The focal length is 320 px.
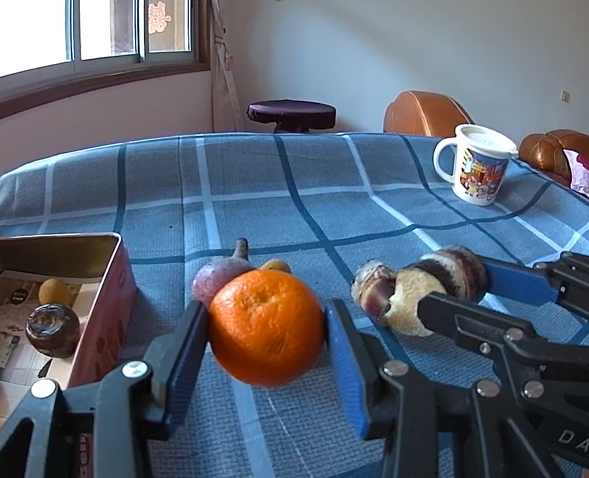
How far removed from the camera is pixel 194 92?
1.943 metres

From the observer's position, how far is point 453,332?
4.58 inches

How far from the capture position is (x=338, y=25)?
6.542 ft

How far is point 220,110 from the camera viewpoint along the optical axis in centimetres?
221.8

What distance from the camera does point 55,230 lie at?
11.34 inches

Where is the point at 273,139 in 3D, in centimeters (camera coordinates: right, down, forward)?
(-2.7, -13.2, 40.9)

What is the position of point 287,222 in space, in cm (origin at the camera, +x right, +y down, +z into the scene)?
(-0.7, -1.7, 33.6)

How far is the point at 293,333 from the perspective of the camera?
4.17 inches

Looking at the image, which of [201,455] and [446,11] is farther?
[446,11]

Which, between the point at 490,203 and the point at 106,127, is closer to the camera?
the point at 490,203

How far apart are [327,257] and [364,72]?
2.312 metres

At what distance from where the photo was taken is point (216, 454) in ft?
0.422

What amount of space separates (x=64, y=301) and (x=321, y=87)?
8.060 feet

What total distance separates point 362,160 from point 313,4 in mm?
2245

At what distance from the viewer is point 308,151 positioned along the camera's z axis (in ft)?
1.350

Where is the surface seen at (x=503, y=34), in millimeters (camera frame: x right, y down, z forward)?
(1681, -1546, 1693)

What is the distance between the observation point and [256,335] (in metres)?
0.103

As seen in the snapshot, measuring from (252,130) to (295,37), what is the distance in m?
0.840

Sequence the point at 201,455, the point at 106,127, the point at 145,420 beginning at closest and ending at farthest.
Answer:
1. the point at 145,420
2. the point at 201,455
3. the point at 106,127

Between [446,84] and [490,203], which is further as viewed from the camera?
[446,84]

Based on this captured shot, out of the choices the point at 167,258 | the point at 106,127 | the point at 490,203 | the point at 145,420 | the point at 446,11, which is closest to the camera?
the point at 145,420

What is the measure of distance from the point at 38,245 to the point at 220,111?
2.269m

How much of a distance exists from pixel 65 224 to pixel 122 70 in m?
1.389
